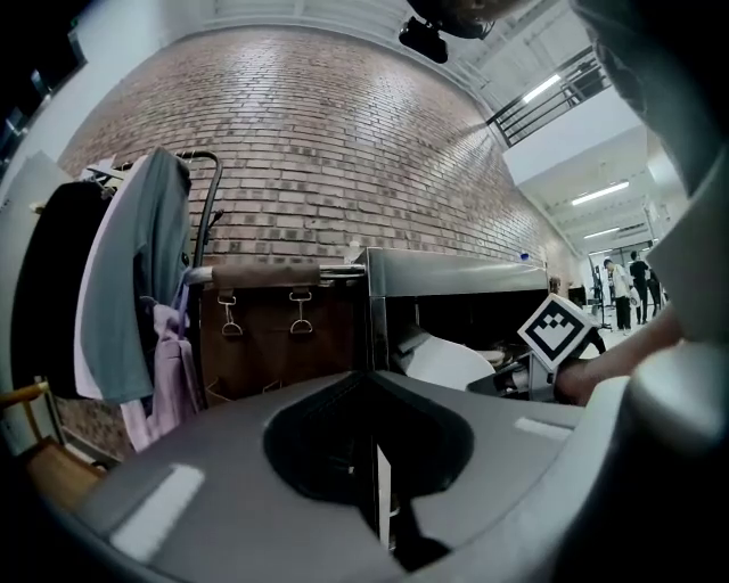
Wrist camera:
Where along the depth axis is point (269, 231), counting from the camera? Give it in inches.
25
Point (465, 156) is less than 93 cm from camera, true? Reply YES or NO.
NO.
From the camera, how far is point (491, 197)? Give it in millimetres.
1349
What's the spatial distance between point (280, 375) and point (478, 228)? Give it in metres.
1.50
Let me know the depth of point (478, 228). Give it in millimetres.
1157
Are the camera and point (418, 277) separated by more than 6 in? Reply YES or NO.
YES.
